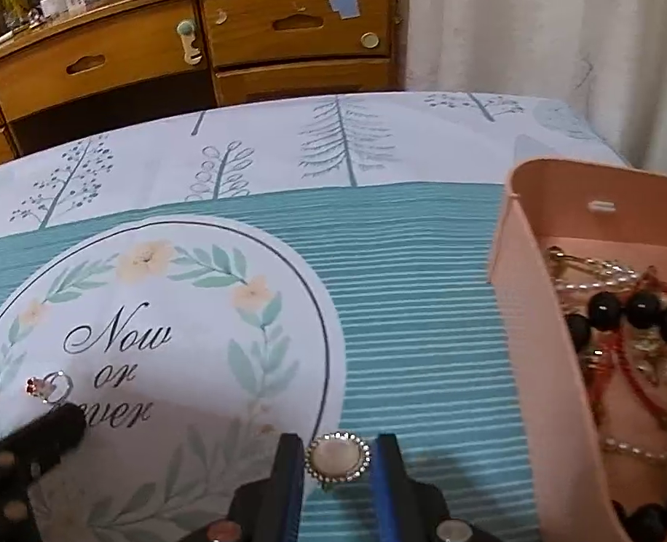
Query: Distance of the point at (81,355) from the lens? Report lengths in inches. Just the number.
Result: 7.1
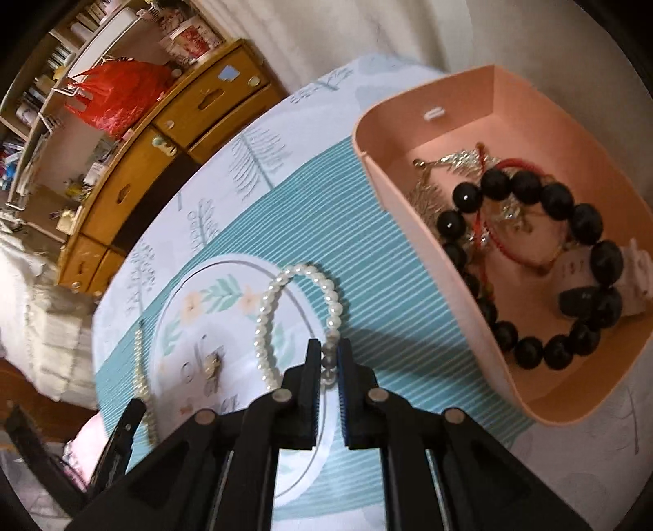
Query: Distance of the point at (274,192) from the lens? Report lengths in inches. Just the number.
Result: 7.6
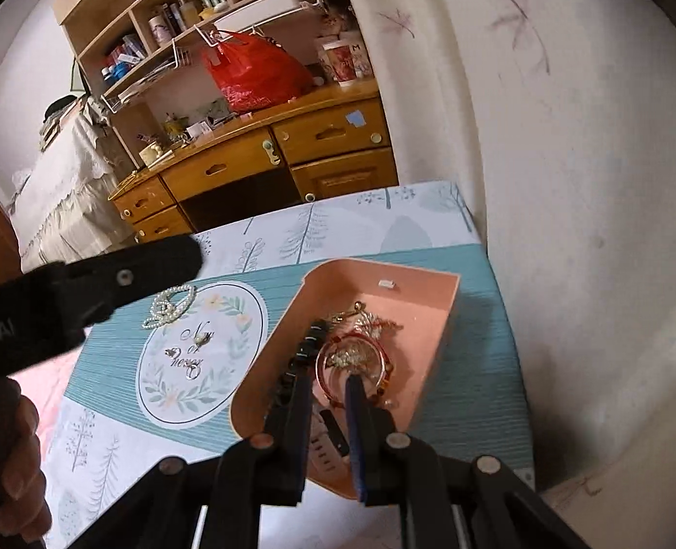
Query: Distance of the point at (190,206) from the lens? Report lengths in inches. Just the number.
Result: 43.3
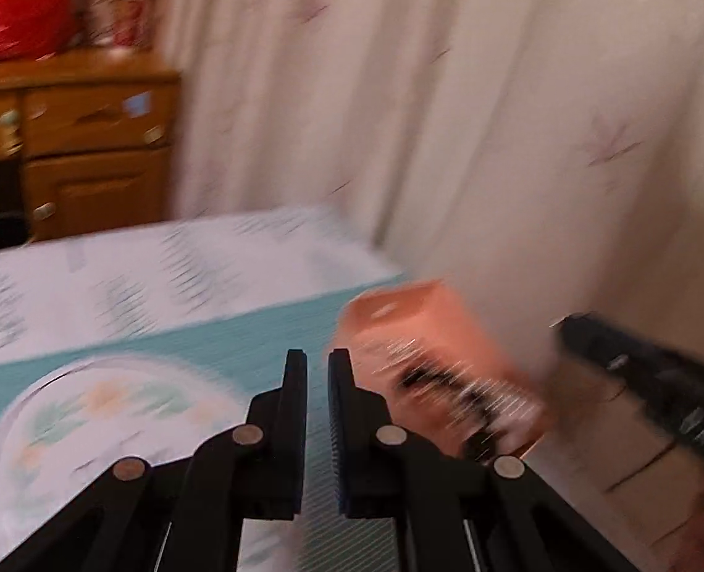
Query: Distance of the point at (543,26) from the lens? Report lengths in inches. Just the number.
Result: 9.2
